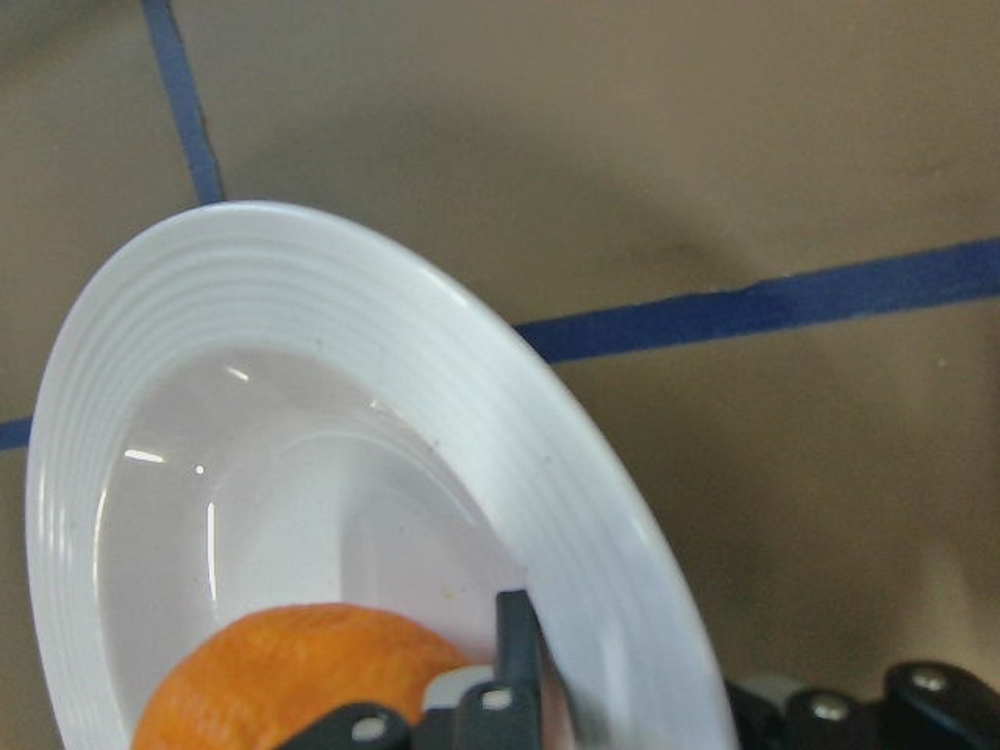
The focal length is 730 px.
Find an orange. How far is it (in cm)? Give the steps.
Location: (283, 664)
Edge pixels: (150, 699), (451, 646)
Apparent span = sqrt((451 - 150)^2 + (699 - 646)^2) = 306 px
Actual span ≈ 6.5 cm
Depth = focal length * actual span / apparent span = 730 * 6.5 / 306 = 15.5 cm
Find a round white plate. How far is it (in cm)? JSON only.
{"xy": [283, 414], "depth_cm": 17.8}
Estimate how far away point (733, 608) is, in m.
0.155
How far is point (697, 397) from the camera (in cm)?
14.7
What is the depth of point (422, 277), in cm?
13.0
